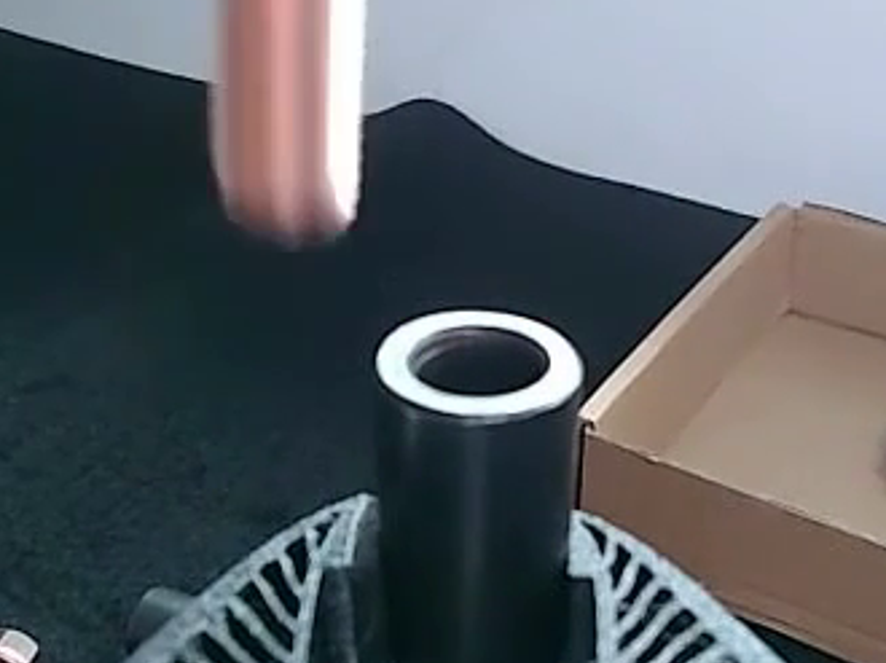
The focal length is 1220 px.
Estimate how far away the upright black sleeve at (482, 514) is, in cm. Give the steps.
Real span ≈ 1.9 cm
Edge pixels: (379, 514), (570, 514)
Span in pixels = 570 − 379 = 191 px
Distance = focal length × real span / span in pixels = 1220 × 1.9 / 191 = 12.1 cm
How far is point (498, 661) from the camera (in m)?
0.12
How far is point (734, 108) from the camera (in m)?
0.48
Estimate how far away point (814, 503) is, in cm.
33.5
